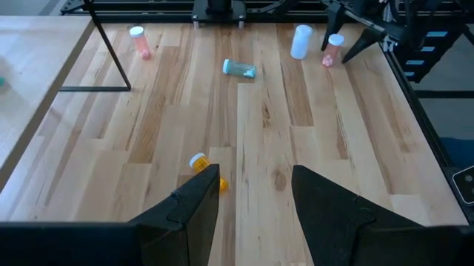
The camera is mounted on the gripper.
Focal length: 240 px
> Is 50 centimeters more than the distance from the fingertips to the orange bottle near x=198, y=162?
Yes.
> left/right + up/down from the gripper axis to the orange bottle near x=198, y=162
6.8 centimeters to the left / 10.1 centimeters down.
